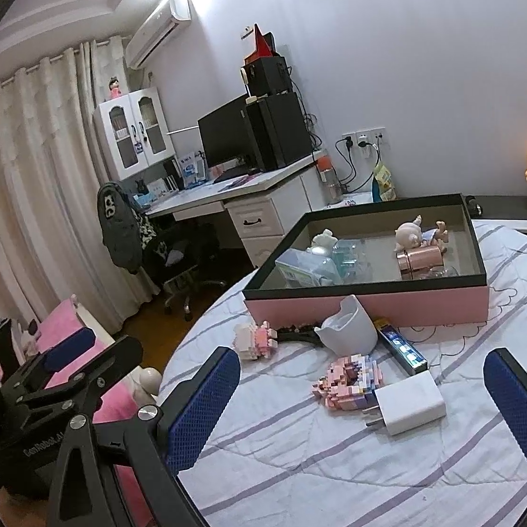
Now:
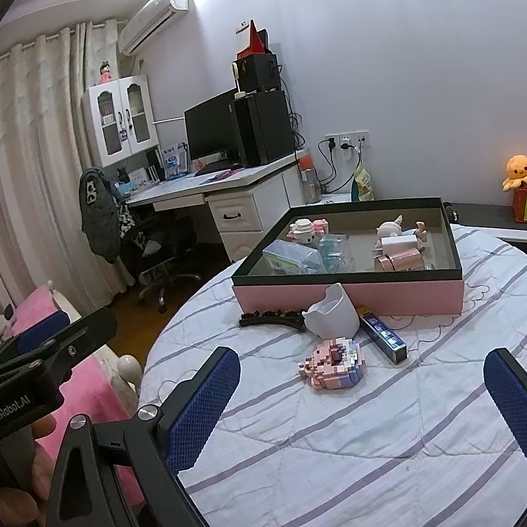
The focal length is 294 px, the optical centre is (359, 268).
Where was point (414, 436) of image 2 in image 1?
[433, 463]
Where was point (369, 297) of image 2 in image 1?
[388, 308]
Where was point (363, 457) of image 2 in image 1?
[378, 485]
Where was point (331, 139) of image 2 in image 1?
[348, 137]
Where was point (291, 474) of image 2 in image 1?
[302, 501]
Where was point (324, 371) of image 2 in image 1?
[338, 393]
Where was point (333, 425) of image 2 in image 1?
[347, 451]
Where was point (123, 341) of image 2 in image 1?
[150, 352]
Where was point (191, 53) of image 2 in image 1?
[199, 62]
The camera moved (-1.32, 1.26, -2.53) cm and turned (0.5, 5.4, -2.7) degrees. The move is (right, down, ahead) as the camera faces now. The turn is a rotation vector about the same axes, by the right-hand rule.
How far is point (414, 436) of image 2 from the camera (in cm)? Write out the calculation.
In image 1: (433, 463)
Lens distortion: too large to triangulate
Estimated depth ≈ 20.4 cm
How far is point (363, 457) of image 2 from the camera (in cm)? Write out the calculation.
In image 1: (378, 485)
Lens distortion: too large to triangulate
Estimated depth ≈ 19.4 cm
